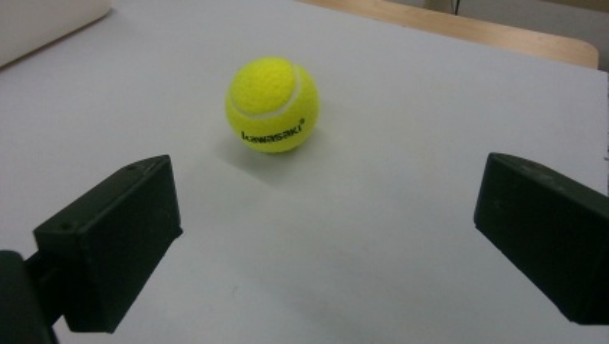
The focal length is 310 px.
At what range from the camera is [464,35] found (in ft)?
1.301

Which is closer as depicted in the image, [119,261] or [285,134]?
[119,261]

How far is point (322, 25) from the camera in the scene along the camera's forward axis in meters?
0.374

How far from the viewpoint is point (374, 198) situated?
0.213m

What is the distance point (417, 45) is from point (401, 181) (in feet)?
0.635

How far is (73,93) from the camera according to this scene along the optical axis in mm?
302

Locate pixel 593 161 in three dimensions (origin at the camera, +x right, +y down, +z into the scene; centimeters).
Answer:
(21.1, -0.8, 22.6)

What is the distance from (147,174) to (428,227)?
171 millimetres

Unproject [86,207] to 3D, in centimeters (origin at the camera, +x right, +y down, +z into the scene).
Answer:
(-4.6, 0.7, 6.5)

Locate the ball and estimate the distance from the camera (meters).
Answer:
(273, 105), 0.196 meters

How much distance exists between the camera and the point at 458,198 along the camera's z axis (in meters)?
0.211

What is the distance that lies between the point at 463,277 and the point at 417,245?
29mm

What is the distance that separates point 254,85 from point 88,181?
14.8 cm

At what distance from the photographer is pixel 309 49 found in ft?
1.112

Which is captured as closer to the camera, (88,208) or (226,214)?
(88,208)

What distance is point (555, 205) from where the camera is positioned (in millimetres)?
69

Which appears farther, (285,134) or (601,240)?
(285,134)

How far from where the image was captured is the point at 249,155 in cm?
24.3
